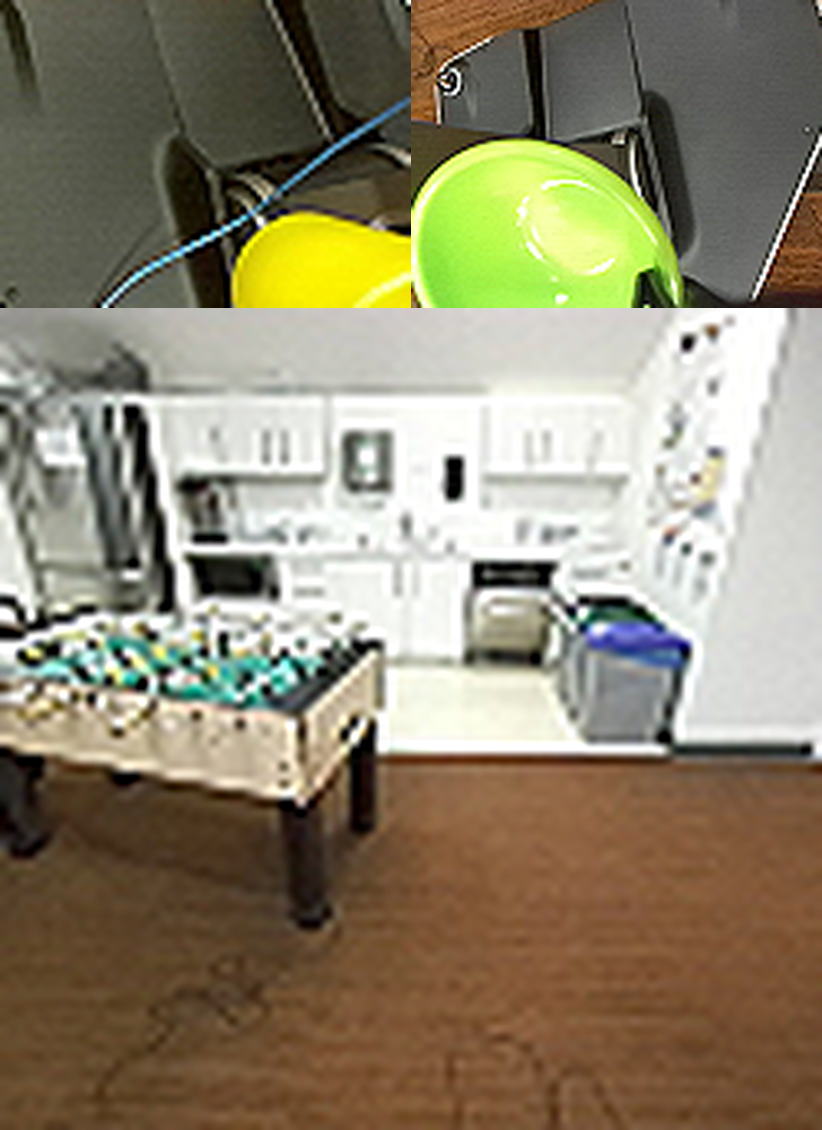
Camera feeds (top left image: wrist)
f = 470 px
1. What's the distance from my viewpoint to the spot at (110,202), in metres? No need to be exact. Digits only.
0.40
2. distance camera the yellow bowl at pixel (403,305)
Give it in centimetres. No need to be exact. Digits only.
16
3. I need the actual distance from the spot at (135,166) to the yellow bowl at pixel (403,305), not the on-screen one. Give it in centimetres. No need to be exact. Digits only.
29
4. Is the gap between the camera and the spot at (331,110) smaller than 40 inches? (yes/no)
yes
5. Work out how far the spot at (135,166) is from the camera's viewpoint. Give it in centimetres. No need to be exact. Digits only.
42
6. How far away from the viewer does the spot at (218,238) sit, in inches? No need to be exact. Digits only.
15
